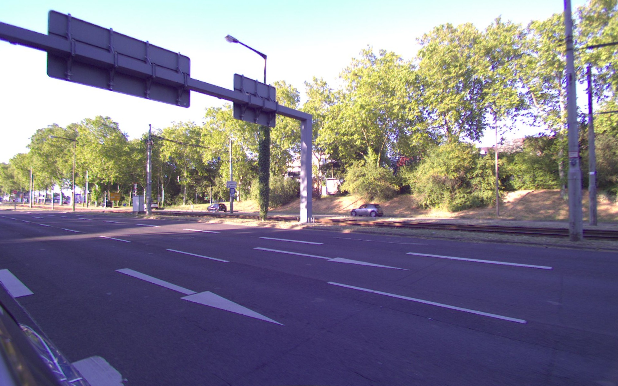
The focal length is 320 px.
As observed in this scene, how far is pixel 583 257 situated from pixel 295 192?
2144 inches

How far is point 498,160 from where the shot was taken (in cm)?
3821

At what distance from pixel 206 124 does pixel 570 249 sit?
56864 millimetres

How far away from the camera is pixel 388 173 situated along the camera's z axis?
140ft

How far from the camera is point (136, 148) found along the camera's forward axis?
247 ft

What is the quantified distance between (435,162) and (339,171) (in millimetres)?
20753

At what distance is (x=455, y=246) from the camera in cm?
879

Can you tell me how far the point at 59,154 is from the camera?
7928 centimetres

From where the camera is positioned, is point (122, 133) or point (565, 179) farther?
point (122, 133)

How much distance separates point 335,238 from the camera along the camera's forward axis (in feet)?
35.1

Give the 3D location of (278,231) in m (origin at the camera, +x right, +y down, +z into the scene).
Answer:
(-1.07, 1.60, 13.45)

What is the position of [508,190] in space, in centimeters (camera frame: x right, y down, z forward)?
(2233, -12, 3511)

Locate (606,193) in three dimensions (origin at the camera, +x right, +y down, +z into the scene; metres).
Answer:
(27.36, 0.10, 29.02)

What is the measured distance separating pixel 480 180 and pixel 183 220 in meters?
29.9

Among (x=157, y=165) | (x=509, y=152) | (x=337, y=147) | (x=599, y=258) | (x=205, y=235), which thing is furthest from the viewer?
(x=157, y=165)

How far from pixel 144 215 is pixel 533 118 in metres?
39.1

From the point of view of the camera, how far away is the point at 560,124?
102 ft

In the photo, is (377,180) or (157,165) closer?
(377,180)

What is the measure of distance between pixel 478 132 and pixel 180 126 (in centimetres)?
6239

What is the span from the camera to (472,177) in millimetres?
34695

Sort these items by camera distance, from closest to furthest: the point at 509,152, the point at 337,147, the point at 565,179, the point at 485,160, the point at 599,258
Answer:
the point at 599,258
the point at 565,179
the point at 485,160
the point at 509,152
the point at 337,147

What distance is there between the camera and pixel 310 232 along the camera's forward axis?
12.5 meters

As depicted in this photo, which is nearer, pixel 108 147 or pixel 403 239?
pixel 403 239
